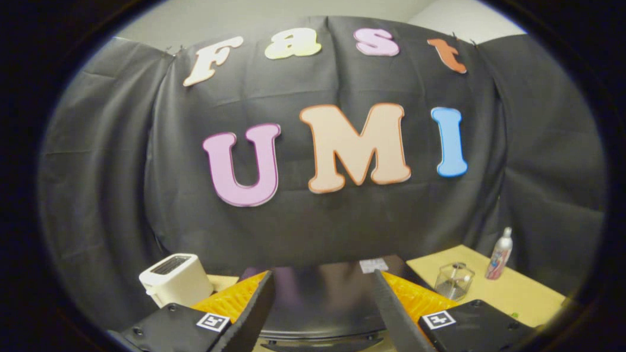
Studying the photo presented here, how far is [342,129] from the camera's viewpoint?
602mm

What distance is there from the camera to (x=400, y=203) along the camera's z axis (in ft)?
2.031

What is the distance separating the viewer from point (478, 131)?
609 mm

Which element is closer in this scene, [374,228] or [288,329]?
[288,329]

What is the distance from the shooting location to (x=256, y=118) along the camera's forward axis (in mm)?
628

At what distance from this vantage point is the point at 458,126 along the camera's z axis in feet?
2.017

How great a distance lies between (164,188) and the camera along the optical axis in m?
0.636

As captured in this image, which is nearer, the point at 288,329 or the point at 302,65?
the point at 288,329

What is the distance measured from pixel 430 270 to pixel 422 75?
87.0 centimetres

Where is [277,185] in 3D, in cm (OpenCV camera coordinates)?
(-11.4, 3.2, 61.6)

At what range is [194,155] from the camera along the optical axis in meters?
0.638

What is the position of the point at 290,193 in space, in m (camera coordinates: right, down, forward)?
(-0.072, 0.063, 0.616)

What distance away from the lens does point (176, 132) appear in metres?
0.646

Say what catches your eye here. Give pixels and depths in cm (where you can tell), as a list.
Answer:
- dark curved handle [323, 350]
- slim spray bottle [499, 254]
- clear glass jar [453, 280]
- toaster oven [323, 313]
- white pop-up toaster [176, 279]: 31.4 cm
- wooden table [525, 299]

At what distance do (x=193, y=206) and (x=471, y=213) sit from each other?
44.51 inches

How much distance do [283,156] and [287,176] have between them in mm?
75

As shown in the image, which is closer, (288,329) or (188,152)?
(288,329)

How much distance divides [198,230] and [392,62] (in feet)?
3.529
